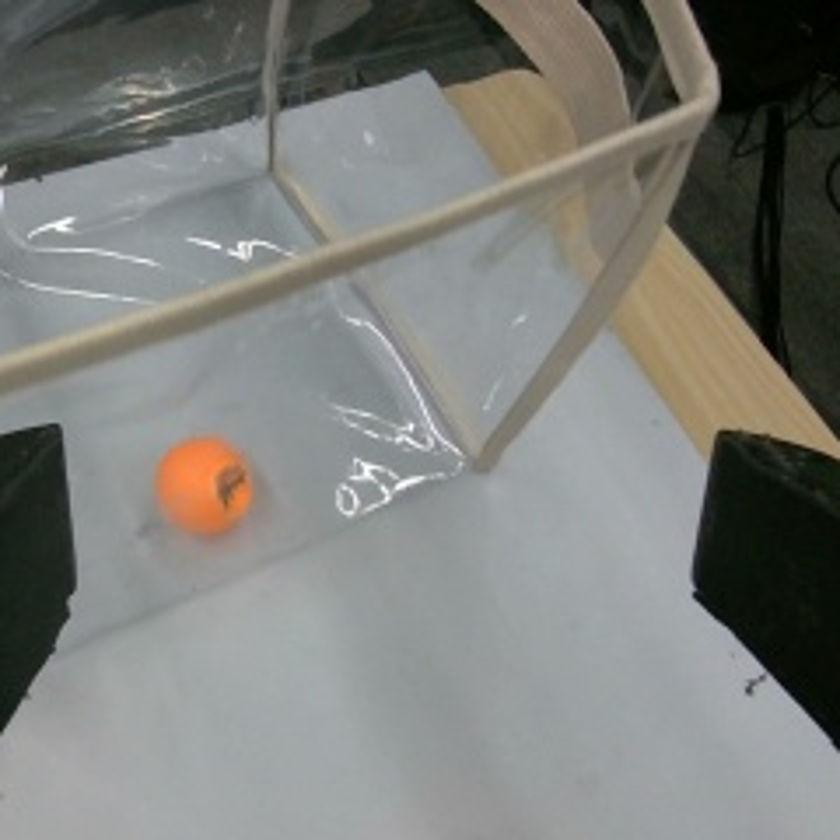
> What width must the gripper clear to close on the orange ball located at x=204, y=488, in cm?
Maybe 3.9 centimeters.
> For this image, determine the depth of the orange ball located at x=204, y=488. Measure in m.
The depth is 0.321 meters.
